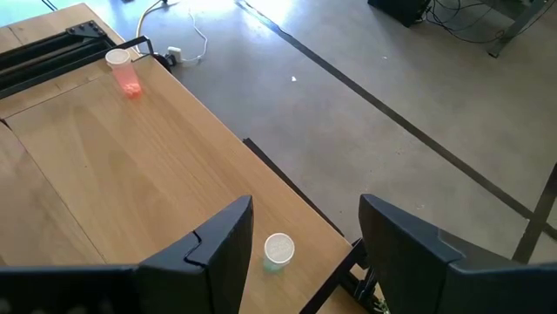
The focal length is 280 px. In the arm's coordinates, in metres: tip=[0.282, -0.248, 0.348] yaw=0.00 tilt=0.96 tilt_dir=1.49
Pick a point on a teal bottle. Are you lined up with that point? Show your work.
Teal bottle: at (278, 251)
Going straight down, the gripper lands at: (268, 293)
Offset right in the image ≈ 0.003 m
Offset up in the image ≈ 0.024 m
Image right, in the arm's axes = (cos(yaw), sin(yaw)) = (cos(0.00), sin(0.00)) = (1.000, 0.000)
Image up, in the arm's axes = (-sin(yaw), cos(yaw)) = (0.000, 1.000)
Move = offset right * image right + offset up * image up = 0.003 * (1.000, 0.000) + 0.024 * (0.000, 1.000) = (0.003, 0.024) m
Target = tip + move = (0.282, -0.248) + (0.003, 0.024) = (0.285, -0.224) m
Distance to move = sqrt(0.003^2 + 0.024^2) = 0.024 m
Lined up (within 0.02 m)? 0.024 >= 0.02, so no
